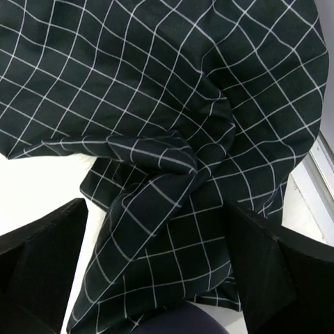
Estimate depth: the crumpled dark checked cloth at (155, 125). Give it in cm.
19.3 cm
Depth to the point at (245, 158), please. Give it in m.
0.171 m
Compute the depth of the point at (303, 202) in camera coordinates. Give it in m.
0.214 m
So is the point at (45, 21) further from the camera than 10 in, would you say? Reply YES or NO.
NO
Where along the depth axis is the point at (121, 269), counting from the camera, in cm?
13.0 cm
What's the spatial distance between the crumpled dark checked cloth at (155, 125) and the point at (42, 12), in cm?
10.2 cm
